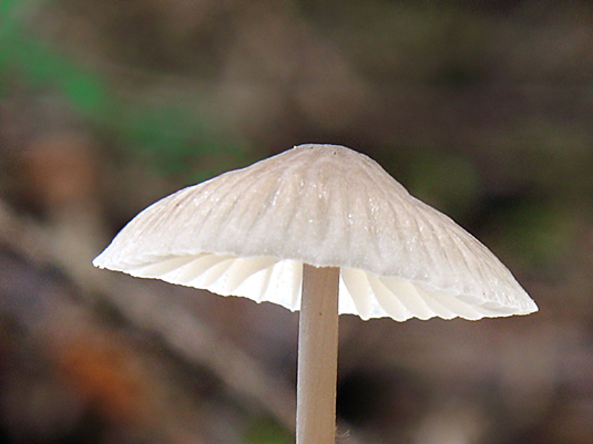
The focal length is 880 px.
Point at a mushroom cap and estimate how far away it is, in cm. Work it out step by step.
Location: (319, 234)
Endpoints: (136, 217), (529, 297)
Apparent span = sqrt((529 - 136)^2 + (297 - 217)^2) = 401 px
Real span ≈ 2.7 cm
Depth = focal length * real span / apparent span = 880 * 2.7 / 401 = 5.9 cm
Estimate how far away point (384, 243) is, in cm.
5.6
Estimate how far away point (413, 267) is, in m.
0.055
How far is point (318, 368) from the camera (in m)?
0.067
